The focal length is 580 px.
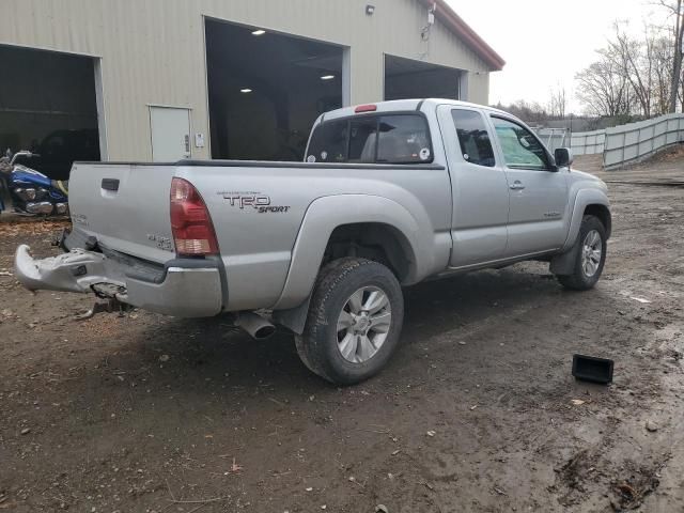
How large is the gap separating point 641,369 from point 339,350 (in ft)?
7.48

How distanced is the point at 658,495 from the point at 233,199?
2621 millimetres

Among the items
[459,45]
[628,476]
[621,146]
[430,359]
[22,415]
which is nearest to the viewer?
[628,476]

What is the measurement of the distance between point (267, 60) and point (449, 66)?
6213mm

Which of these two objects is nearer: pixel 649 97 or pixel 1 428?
pixel 1 428

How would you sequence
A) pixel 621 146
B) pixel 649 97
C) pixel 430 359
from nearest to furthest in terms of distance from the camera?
pixel 430 359 → pixel 621 146 → pixel 649 97

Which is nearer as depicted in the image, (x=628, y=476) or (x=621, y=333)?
(x=628, y=476)

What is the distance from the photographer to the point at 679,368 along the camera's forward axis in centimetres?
427

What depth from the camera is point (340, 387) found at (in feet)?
12.9

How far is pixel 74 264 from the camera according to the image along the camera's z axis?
3.78 meters

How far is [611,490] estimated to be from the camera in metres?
2.83

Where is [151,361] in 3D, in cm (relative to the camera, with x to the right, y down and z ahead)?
(-145, 80, 439)

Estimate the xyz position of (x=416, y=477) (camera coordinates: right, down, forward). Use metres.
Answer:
(0.38, 1.12, 2.93)

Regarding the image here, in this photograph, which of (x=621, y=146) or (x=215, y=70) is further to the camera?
(x=621, y=146)

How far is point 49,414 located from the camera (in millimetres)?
3557

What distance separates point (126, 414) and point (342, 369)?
1376 mm

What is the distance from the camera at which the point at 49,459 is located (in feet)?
10.1

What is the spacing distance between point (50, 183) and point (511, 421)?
985cm

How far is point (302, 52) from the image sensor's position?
1847 cm

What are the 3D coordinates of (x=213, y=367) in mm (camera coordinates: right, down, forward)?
(-960, 824, 4316)

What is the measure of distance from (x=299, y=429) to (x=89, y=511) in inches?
46.9

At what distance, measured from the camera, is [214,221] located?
3152mm

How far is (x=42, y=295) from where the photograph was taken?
6.10 metres
